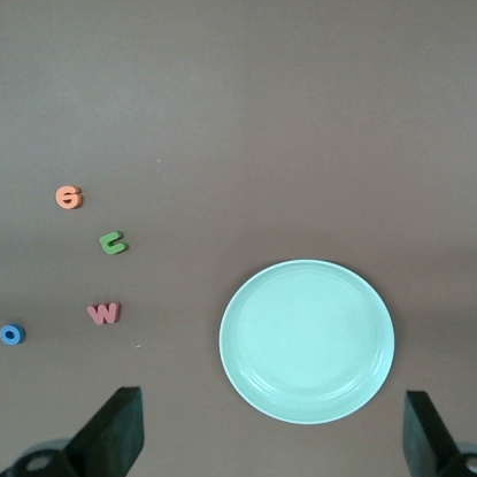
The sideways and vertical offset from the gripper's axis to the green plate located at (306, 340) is 1.4 centimetres to the right and 10.1 centimetres down.
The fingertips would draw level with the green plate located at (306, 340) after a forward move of 34.8 centimetres.
